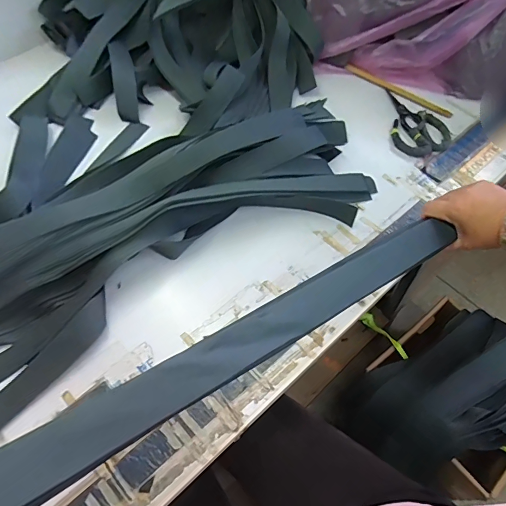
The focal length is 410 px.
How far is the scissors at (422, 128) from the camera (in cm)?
76.4
